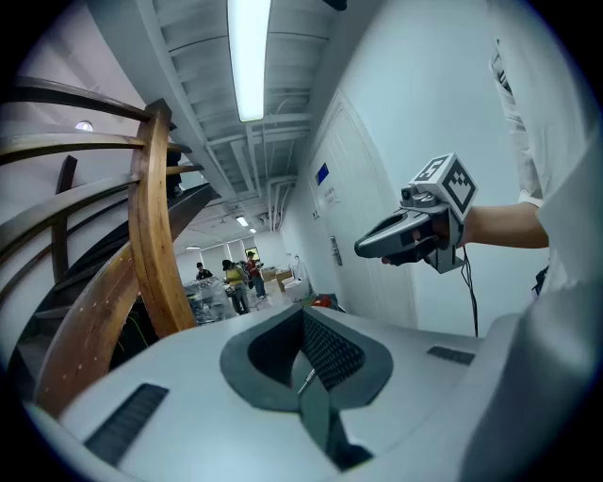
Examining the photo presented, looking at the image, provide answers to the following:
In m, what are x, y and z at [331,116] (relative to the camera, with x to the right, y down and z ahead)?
(0.236, -0.978, 0.922)

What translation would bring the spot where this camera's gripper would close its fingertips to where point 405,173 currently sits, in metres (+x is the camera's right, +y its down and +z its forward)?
(0.504, -0.371, 0.465)

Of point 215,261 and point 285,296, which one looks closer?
point 285,296

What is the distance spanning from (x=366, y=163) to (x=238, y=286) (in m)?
3.192

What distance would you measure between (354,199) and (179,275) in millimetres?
1219

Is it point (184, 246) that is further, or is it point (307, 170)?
point (184, 246)

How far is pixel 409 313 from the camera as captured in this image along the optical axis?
743mm

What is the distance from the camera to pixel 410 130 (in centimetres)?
45.7

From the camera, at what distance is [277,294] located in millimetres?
4138

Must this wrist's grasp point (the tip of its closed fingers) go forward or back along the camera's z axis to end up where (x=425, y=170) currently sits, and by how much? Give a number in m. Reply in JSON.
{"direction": "forward", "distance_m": 0.054}

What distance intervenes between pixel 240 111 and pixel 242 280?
10.384 feet

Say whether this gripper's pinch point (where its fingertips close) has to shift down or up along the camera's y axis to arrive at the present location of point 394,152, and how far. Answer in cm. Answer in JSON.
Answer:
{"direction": "up", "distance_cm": 49.0}

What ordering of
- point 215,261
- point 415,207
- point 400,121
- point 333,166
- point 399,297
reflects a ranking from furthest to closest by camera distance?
point 215,261, point 333,166, point 399,297, point 400,121, point 415,207

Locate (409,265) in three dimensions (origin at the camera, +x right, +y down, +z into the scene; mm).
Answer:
(619, 156, 698)

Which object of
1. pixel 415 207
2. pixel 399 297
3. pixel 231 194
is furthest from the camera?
pixel 231 194

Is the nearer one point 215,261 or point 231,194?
point 231,194

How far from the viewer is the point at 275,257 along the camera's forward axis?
4.456 m

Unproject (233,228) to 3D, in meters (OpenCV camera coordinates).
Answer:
(-2.077, -0.296, 4.075)

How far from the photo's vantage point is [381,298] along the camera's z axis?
102.0 centimetres

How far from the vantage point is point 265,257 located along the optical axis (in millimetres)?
4400

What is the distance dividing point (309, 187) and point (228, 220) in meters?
2.827

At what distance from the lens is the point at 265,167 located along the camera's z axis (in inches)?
79.79

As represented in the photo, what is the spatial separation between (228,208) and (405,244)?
379.2cm

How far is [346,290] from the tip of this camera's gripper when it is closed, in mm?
1702

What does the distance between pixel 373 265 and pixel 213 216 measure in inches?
149.39

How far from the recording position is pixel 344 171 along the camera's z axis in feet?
3.407

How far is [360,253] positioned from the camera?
187 mm
